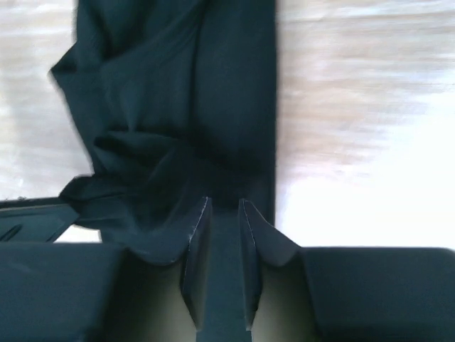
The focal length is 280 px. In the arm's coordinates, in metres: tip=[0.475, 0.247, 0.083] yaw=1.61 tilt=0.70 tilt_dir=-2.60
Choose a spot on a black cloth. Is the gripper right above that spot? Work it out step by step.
Black cloth: at (166, 82)
Where the gripper would land: (253, 176)
Gap right in the picture ≈ -0.062 m
Gap up in the picture ≈ 0.064 m
Picture right, in the arm's axes = (cos(yaw), sin(yaw)) = (cos(1.61), sin(1.61)) = (-0.039, 0.999)
Picture up, in the arm's axes = (-sin(yaw), cos(yaw)) = (-0.999, -0.039)
Move = gap right × picture right + gap up × picture up = -0.062 × (-0.039, 0.999) + 0.064 × (-0.999, -0.039) = (-0.062, -0.064) m
Target = tip + move = (0.475, 0.247) + (-0.062, -0.064) = (0.413, 0.183) m
Distance to move = √((-0.062)² + (-0.064)²) = 0.089 m
Lined up (within 0.02 m)? 0.089 ≥ 0.02, so no
